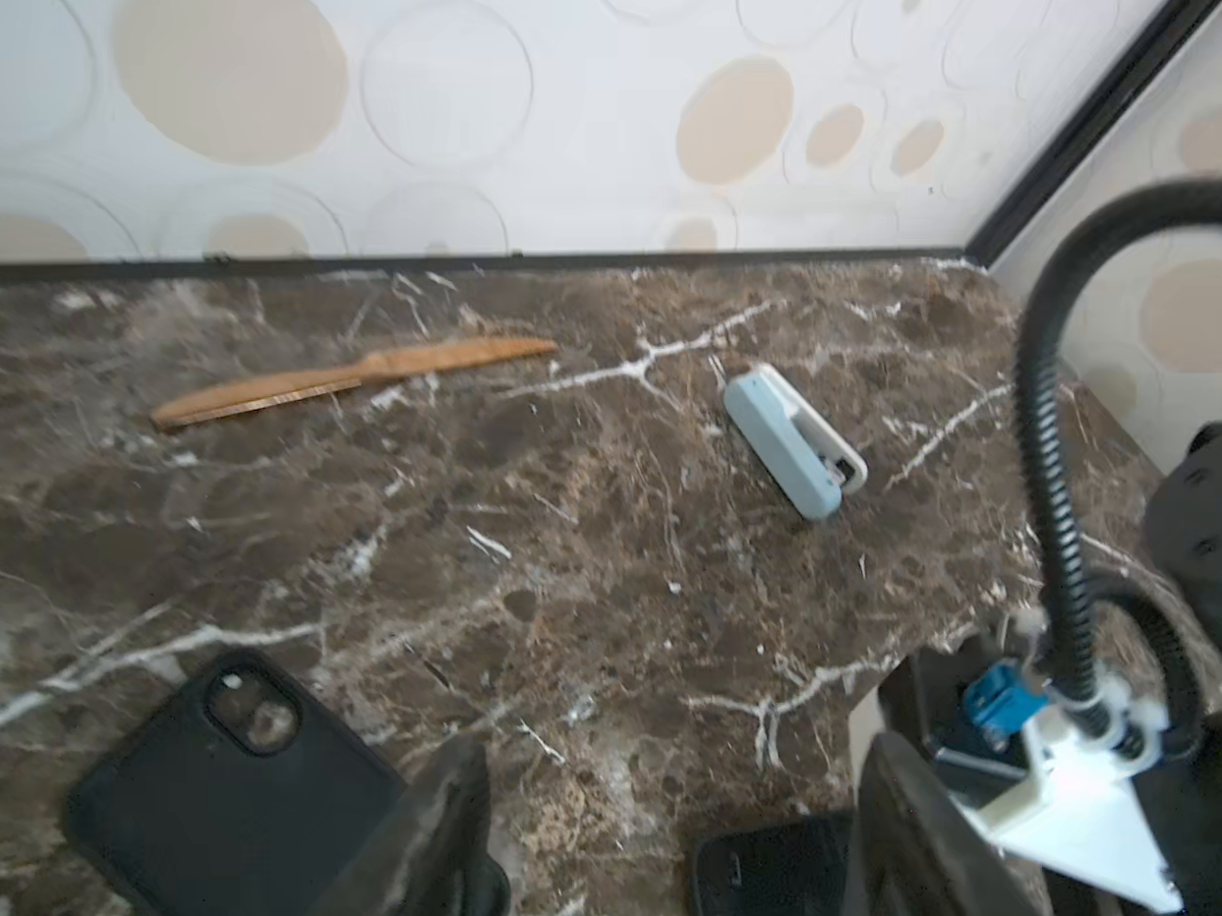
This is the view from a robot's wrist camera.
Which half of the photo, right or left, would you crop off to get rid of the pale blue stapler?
Right.
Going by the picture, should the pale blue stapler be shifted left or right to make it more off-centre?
Right.
